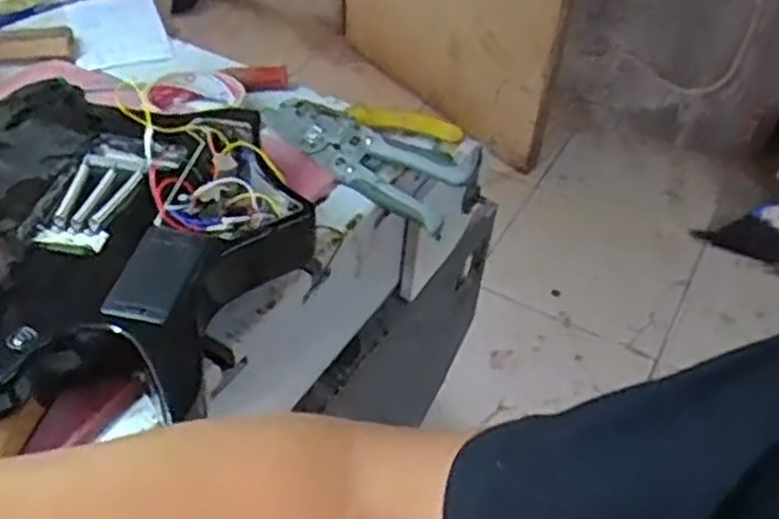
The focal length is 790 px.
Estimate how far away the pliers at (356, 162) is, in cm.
67.0
